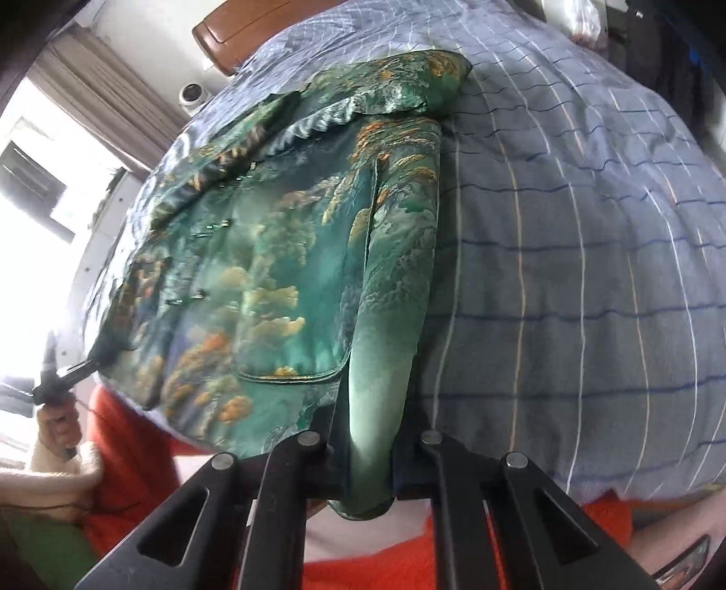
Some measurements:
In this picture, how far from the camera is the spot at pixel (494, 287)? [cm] 16.7 cm
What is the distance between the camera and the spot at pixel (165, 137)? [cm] 162.4 cm
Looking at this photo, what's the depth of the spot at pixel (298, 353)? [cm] 17.2 cm
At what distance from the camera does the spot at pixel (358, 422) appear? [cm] 8.7 cm
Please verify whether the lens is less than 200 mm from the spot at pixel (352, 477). Yep
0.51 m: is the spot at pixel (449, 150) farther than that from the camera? Nope
